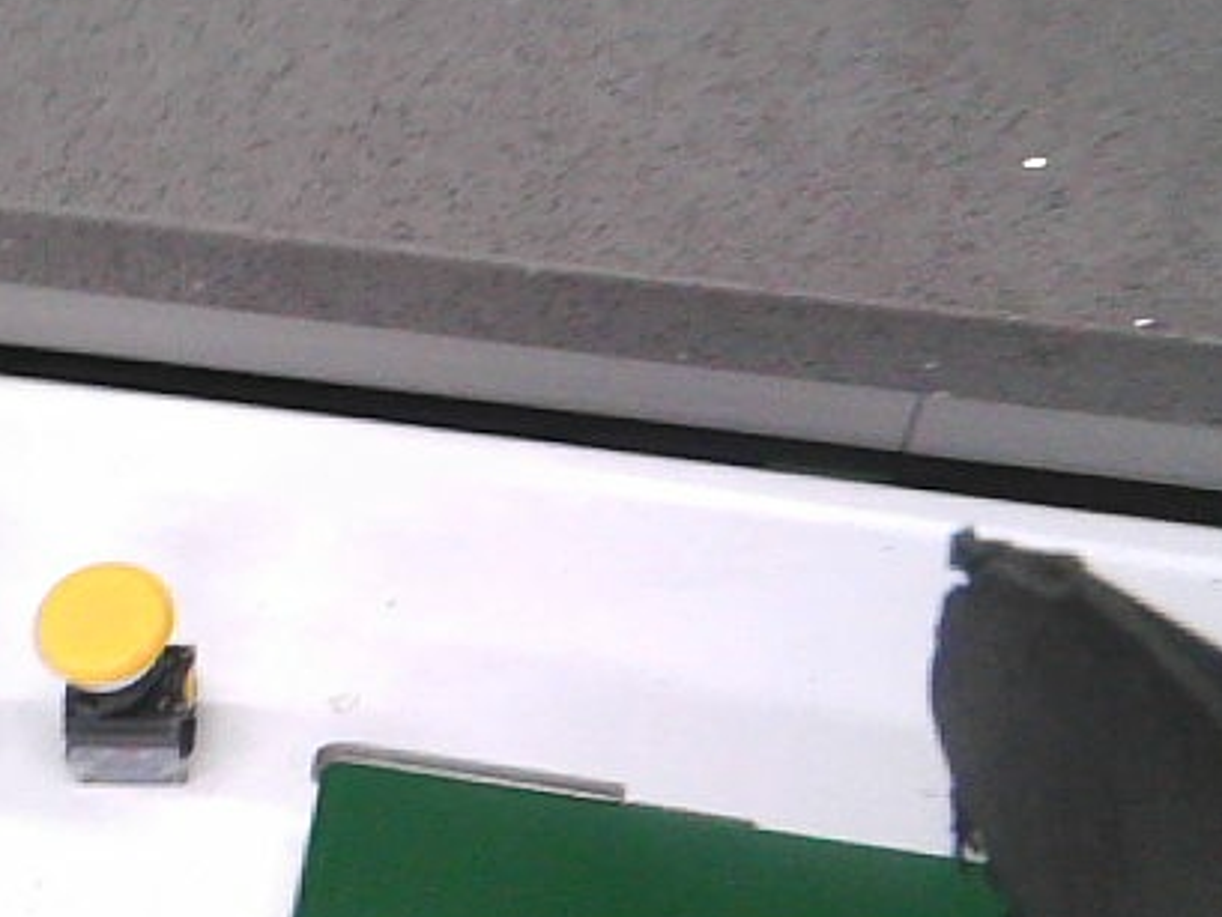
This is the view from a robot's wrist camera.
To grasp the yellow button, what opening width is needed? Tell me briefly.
To grasp the yellow button, the gripper must open about 3.7 cm.
